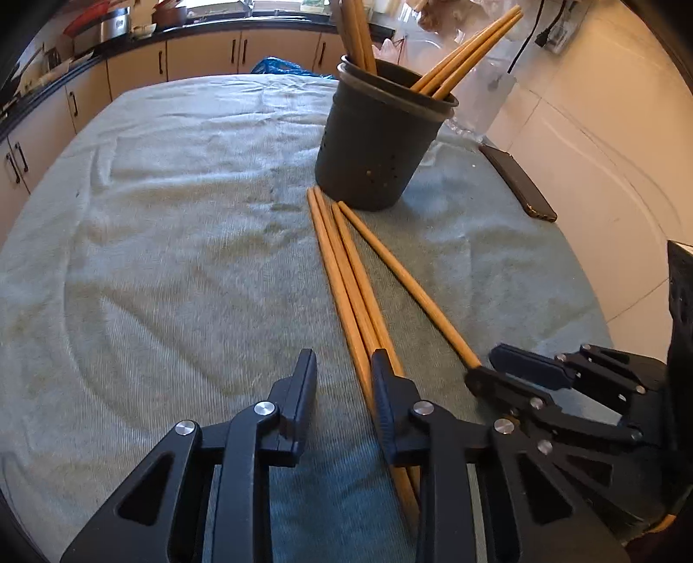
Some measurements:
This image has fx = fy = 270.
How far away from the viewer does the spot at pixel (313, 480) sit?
~99 millimeters
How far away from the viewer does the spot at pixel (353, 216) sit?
~185 millimeters
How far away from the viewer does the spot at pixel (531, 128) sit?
~410 millimeters
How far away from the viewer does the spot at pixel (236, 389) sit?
~113 millimeters
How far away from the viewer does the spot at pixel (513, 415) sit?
~107 millimeters
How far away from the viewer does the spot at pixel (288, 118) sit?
~252 millimeters
